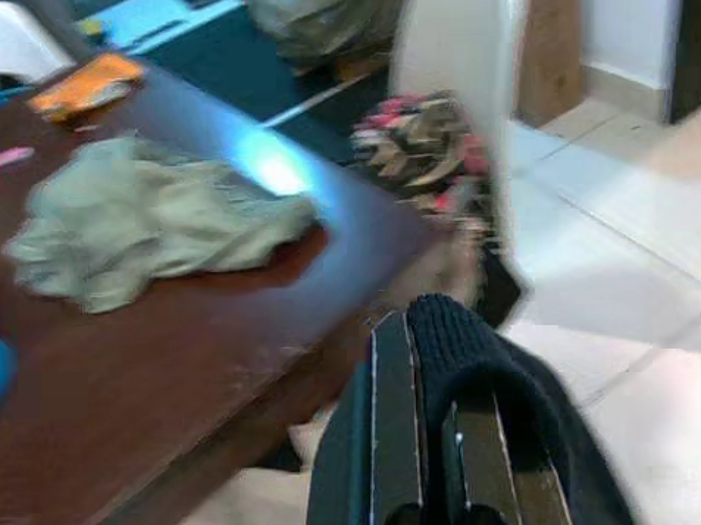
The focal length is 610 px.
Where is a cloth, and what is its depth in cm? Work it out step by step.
Location: (132, 213)
Edges: (8, 254), (248, 183)
Span in the image = sqrt((248 - 8)^2 + (254 - 183)^2) = 250 px
Real span ≈ 20.0 cm
Depth = focal length * real span / span in the image = 610 * 20.0 / 250 = 48.8 cm
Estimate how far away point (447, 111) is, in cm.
72.7
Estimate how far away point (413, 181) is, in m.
0.683
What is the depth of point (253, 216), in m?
0.448
